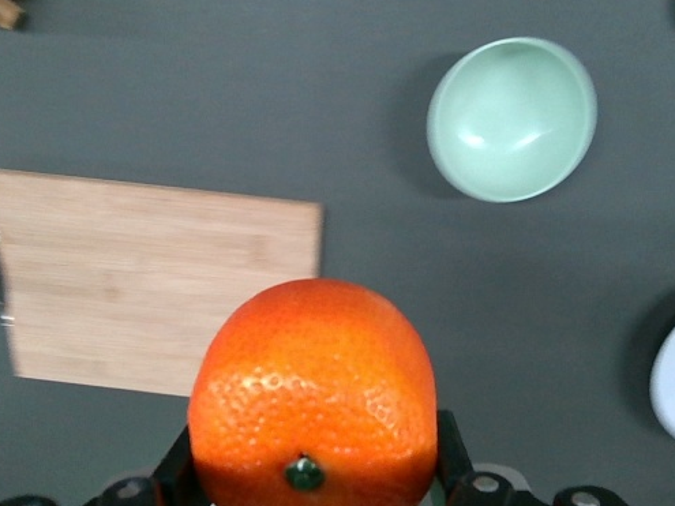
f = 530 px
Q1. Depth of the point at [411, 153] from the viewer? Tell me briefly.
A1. The point at [411, 153] sits about 19.9 inches away.

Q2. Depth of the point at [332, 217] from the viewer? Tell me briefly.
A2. The point at [332, 217] sits about 21.0 inches away.

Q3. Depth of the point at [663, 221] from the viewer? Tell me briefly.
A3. The point at [663, 221] sits about 20.0 inches away.

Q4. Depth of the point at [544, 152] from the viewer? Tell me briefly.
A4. The point at [544, 152] sits about 18.4 inches away.

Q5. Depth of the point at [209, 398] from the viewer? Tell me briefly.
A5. The point at [209, 398] sits about 5.0 inches away.

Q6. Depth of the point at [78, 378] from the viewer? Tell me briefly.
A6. The point at [78, 378] sits about 24.0 inches away.

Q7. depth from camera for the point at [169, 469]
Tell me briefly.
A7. The point at [169, 469] sits about 4.9 inches away.

